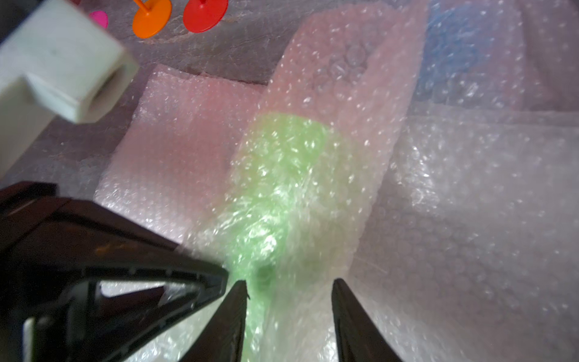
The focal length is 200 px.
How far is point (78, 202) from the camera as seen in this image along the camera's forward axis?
95mm

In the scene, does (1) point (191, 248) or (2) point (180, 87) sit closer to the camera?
(1) point (191, 248)

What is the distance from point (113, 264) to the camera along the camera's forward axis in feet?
0.253

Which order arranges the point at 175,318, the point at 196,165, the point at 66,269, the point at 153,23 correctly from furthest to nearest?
the point at 153,23, the point at 196,165, the point at 175,318, the point at 66,269

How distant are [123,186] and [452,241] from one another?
0.296 metres

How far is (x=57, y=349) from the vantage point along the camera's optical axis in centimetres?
7.5

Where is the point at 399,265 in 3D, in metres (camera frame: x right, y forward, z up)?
(0.076, 0.143, -0.054)

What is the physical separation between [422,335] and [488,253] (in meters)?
0.062

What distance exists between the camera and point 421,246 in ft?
0.445

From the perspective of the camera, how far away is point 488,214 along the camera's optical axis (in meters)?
0.121

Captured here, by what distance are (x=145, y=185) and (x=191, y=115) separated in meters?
0.085

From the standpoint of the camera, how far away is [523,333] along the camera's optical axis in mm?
118

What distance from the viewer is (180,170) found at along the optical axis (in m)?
0.212

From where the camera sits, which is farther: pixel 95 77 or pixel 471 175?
pixel 471 175

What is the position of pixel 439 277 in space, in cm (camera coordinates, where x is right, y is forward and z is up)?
(9.5, 13.3, -5.7)

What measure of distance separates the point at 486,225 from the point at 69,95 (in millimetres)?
205

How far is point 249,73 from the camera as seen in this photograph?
0.817 ft

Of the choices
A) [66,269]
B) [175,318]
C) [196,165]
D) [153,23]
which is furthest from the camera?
[153,23]

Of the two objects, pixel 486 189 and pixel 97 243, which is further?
pixel 486 189

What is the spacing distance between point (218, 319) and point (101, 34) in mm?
103

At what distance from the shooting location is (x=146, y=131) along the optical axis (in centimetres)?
22.9

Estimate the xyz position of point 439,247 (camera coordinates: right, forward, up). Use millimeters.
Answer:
(96, 133, -40)

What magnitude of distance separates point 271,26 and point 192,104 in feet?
0.454
